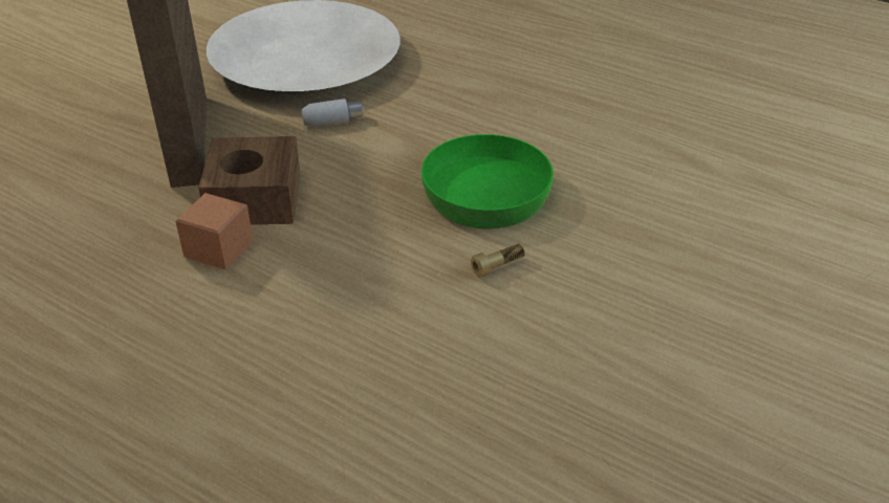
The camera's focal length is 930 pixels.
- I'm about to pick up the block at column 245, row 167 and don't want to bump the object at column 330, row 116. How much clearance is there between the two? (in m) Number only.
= 0.057
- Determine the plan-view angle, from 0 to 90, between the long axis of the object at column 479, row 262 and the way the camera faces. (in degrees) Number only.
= 61
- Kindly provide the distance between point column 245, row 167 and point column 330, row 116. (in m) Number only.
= 0.097
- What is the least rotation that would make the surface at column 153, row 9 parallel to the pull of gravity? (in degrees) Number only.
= 0
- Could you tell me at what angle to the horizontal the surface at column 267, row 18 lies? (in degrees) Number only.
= 27
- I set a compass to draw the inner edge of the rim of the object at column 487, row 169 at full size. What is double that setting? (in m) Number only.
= 0.094
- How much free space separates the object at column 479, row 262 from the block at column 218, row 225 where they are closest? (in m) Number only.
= 0.154
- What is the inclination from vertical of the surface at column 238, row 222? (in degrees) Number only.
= 1
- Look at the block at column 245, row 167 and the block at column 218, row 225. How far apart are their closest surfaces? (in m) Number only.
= 0.005
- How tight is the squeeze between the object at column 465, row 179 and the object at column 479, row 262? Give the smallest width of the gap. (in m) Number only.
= 0.027
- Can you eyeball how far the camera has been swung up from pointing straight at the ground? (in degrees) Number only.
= 50
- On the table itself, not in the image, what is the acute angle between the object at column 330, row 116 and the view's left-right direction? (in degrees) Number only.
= 16
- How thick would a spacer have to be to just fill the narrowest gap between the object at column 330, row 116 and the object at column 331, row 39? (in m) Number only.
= 0.014
